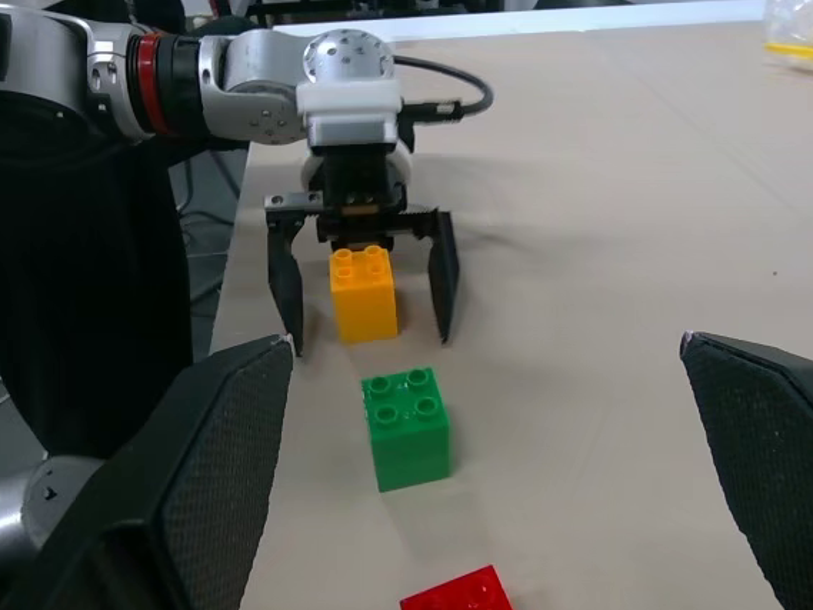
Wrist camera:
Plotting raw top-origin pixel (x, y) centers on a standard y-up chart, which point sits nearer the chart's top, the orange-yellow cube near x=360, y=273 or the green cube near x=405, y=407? the green cube
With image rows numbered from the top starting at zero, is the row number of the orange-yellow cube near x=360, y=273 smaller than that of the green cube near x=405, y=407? yes
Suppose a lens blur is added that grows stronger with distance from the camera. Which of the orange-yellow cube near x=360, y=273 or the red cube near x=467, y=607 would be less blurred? the red cube
